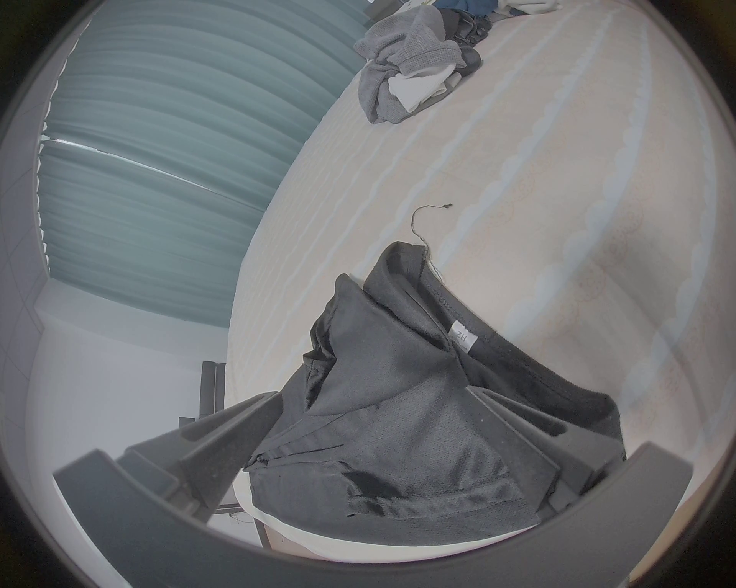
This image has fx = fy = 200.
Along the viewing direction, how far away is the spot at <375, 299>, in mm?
Roughly 174 mm from the viewpoint.
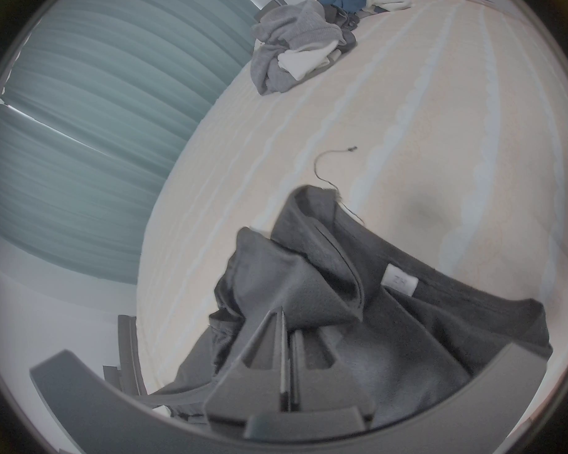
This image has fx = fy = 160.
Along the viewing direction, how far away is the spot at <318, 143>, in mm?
Roughly 155 mm from the viewpoint.
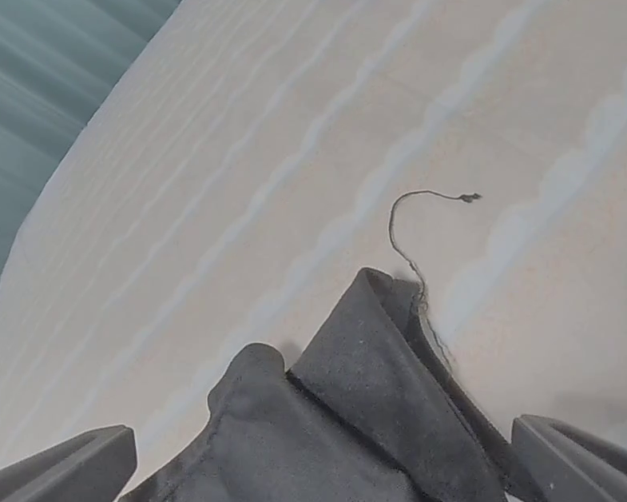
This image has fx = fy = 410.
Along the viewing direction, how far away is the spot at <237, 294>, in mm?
Roughly 243 mm from the viewpoint.
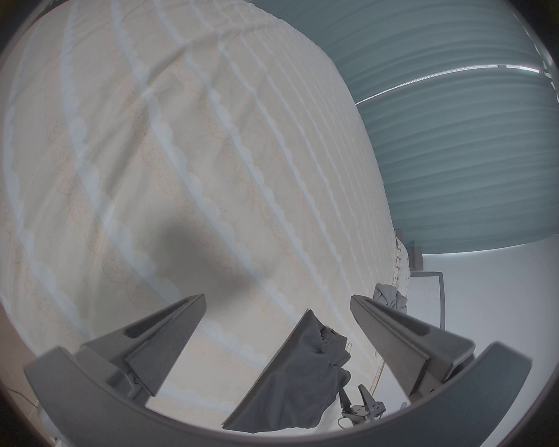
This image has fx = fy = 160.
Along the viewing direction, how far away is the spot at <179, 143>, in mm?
Roughly 123 mm from the viewpoint.
